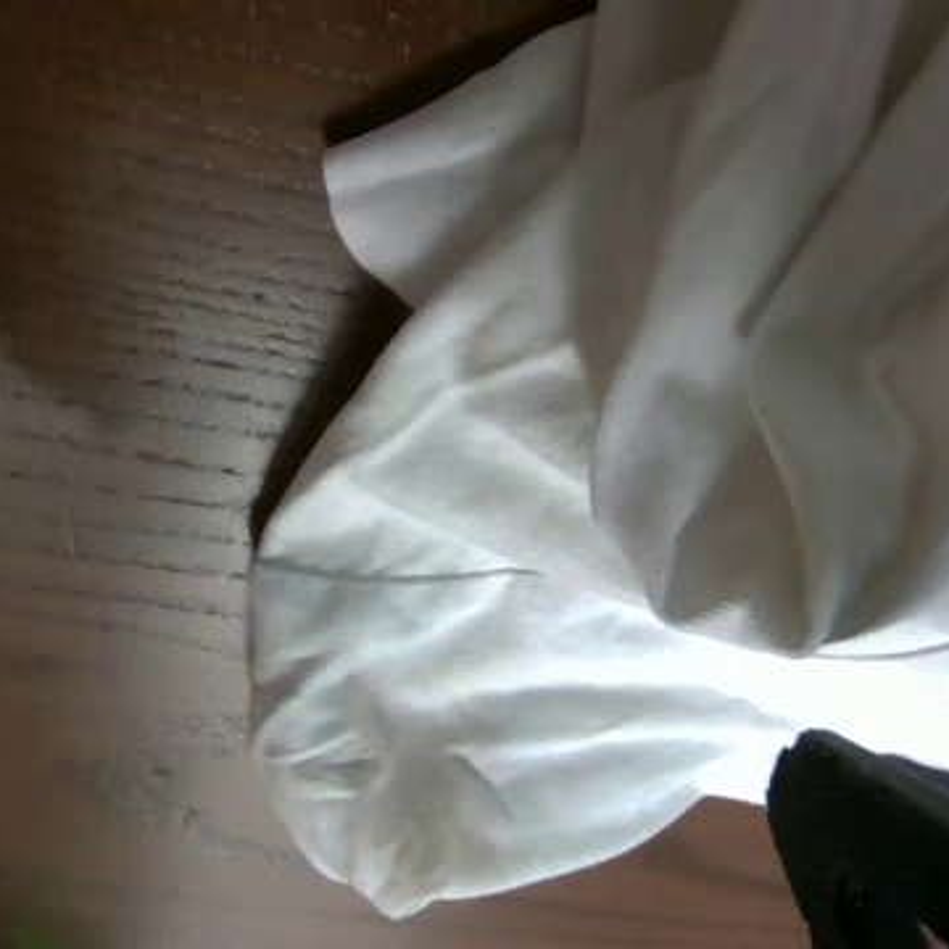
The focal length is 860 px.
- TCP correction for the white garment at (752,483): Right by 4.1 cm, up by 3.2 cm
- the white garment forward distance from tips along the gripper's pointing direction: 1.0 cm
